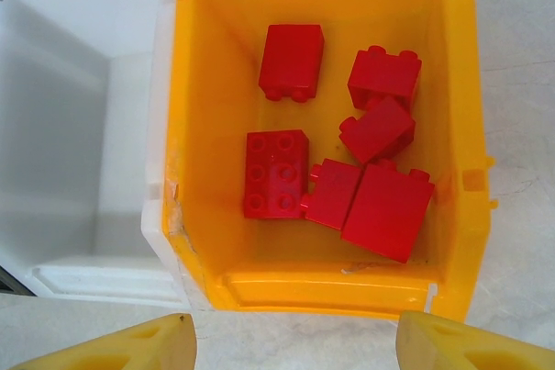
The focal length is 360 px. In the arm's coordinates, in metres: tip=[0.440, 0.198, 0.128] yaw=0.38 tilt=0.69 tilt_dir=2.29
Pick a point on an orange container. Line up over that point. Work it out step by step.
Orange container: at (321, 291)
Where the gripper would land: (338, 301)
Gap right in the picture ≈ -0.008 m
Gap up in the picture ≈ 0.005 m
Picture right, in the arm's axes = (cos(yaw), sin(yaw)) = (cos(0.38), sin(0.38)) = (0.929, 0.371)
Picture up, in the arm's axes = (-sin(yaw), cos(yaw)) = (-0.371, 0.929)
Move = gap right · picture right + gap up · picture up = -0.008 · (0.929, 0.371) + 0.005 · (-0.371, 0.929) = (-0.009, 0.002) m
New position = tip + move = (0.440, 0.198) + (-0.009, 0.002) = (0.431, 0.200) m
Length of the move = √((-0.009)² + 0.002²) = 0.009 m
Lined up before moving (within 0.02 m)? 0.009 < 0.02, so yes
